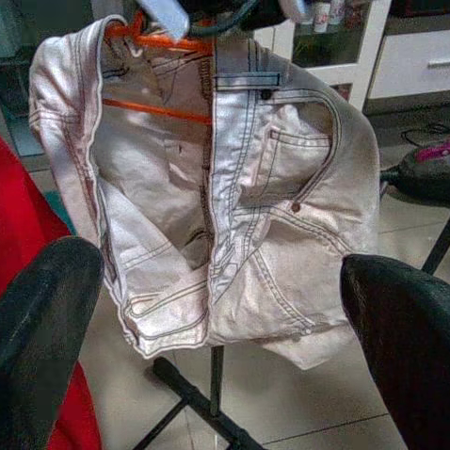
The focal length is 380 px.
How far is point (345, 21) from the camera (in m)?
1.256
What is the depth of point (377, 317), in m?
0.083
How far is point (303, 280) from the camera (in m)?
0.369
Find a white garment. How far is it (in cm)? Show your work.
Location: (223, 226)
Opposite edges: (56, 181), (377, 204)
Span in the image = sqrt((377 - 56)**2 + (204 - 181)**2) = 322 px
Physical span ~ 29.3 cm
Depth = focal length * physical span / span in the image = 380 * 29.3 / 322 = 34.6 cm
